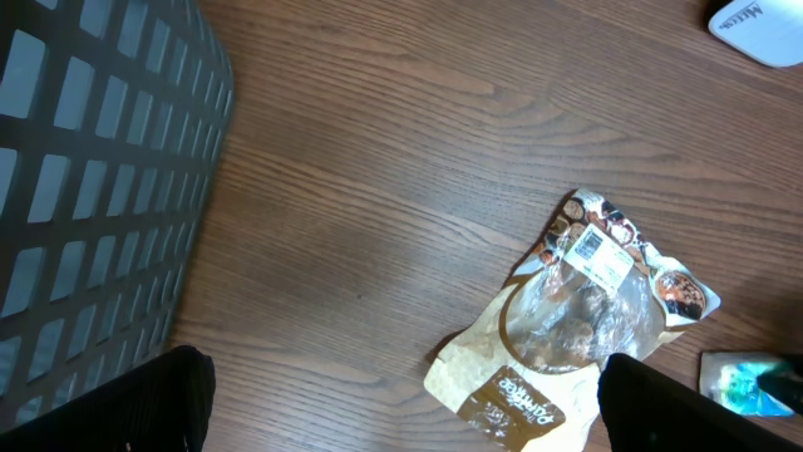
- Should the camera pan right to bring the tan snack pouch to the centre of the shot?
- Yes.
- If the robot grabbed at the view's centre and missed the tan snack pouch, on which side of the tan snack pouch did that attempt land, right or left?
- Left.
